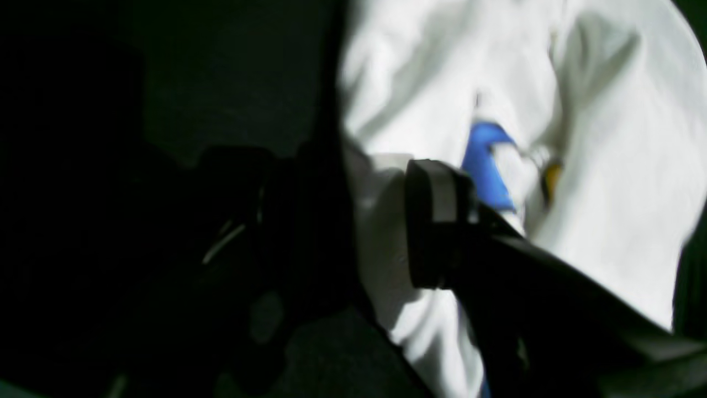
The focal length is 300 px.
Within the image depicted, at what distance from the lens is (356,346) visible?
131mm

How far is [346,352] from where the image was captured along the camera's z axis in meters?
0.129

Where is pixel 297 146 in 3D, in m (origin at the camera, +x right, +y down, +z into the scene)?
(-0.026, -0.023, 0.126)

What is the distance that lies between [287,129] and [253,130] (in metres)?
0.013

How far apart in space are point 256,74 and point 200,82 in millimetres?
21

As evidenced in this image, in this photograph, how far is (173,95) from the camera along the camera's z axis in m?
0.109

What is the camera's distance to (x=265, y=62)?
4.88 inches

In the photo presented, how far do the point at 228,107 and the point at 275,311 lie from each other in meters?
0.081

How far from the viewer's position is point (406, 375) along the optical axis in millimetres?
140

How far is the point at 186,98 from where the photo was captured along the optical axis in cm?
11.1

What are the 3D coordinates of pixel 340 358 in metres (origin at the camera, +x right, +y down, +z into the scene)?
(-0.008, 0.067, 0.128)

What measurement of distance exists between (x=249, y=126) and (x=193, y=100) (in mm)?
22

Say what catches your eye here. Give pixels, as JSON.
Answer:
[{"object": "white cloth", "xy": [607, 166]}]

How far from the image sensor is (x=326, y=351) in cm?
12.5

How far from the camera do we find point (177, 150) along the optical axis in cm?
10.8
